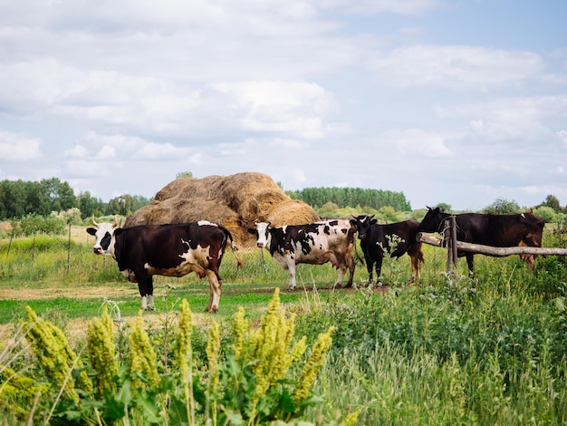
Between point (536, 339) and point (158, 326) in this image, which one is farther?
point (158, 326)

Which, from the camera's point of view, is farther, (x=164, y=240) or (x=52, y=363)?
(x=164, y=240)

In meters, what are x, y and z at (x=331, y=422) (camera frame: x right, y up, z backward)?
(0.27, -1.15, -3.90)

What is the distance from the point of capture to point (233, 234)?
2892 centimetres

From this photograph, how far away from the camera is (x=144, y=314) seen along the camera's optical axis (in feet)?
44.8

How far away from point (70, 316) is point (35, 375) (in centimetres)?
703

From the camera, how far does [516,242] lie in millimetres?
18016

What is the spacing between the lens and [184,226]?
14.5m

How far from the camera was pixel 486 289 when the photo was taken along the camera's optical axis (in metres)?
11.4

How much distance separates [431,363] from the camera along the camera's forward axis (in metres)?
6.71

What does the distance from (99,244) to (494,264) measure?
8.41 m

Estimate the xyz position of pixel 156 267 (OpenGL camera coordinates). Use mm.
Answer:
(-2620, -1128, -14688)

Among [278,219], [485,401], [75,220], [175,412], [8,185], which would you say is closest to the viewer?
[175,412]

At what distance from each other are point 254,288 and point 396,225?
420 centimetres

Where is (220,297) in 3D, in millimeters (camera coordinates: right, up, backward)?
(-1404, -1889, -15914)

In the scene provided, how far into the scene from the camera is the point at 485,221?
18.3 metres

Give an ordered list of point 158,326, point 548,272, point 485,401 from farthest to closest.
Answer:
1. point 548,272
2. point 158,326
3. point 485,401

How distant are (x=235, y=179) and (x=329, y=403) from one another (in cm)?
2711

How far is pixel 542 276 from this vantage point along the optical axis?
476 inches

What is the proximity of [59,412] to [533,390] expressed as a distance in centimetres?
377

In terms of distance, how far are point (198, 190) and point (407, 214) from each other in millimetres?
40827

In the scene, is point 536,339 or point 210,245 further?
point 210,245

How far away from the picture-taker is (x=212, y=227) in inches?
564
